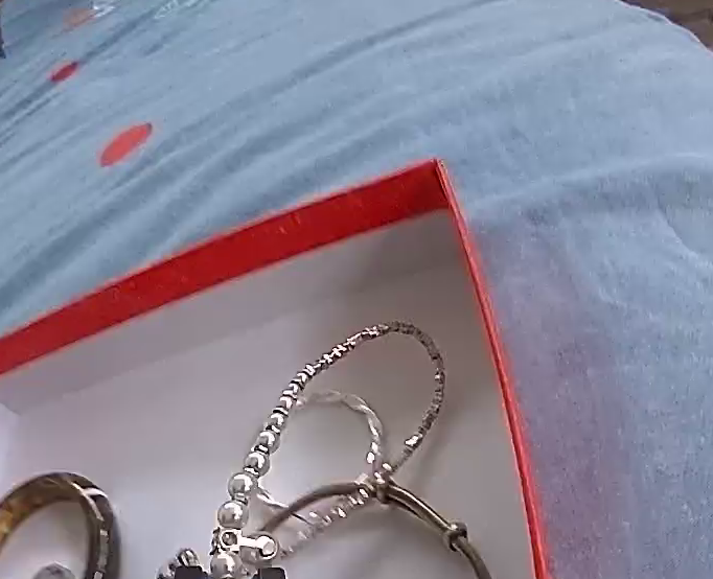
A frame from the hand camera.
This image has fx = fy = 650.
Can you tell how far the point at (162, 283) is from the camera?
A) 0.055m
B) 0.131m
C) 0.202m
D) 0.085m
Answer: C
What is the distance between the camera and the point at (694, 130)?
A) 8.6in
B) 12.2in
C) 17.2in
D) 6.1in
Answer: A
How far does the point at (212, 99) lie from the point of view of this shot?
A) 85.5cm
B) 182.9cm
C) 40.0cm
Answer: C
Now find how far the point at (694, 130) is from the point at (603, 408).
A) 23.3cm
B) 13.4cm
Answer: B
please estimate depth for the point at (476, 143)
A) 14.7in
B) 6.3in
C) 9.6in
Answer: C
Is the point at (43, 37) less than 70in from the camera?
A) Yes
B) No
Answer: A
